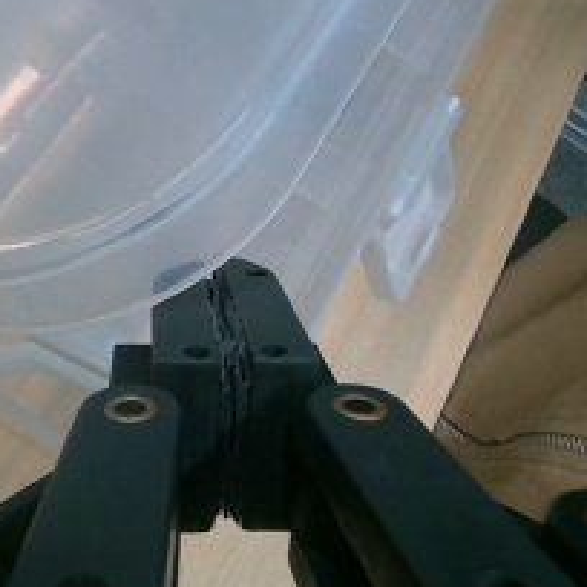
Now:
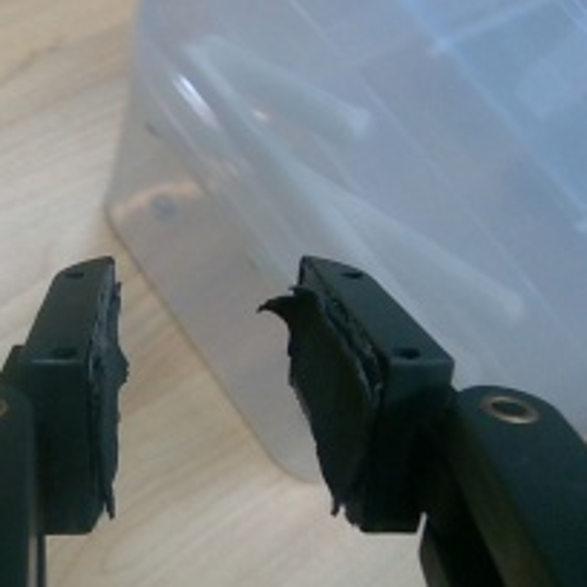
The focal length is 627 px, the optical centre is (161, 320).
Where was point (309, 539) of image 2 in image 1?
hidden
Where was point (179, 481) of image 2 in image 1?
hidden
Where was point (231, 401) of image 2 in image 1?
[38, 445]
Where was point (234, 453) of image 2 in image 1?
hidden
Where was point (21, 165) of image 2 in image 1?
out of view
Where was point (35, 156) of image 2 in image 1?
out of view
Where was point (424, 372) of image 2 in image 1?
on the gripper
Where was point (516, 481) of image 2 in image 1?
on the gripper
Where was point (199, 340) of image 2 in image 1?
out of view
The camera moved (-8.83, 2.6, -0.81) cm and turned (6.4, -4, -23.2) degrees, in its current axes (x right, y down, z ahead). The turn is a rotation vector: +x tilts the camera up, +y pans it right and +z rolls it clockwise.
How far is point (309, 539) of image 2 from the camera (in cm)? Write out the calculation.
Match in image 1: hidden, so can't triangulate
Depth by eye ≈ 26.2 cm
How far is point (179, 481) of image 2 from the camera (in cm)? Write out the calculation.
Match in image 1: hidden, so can't triangulate
Depth by eye ≈ 25.8 cm
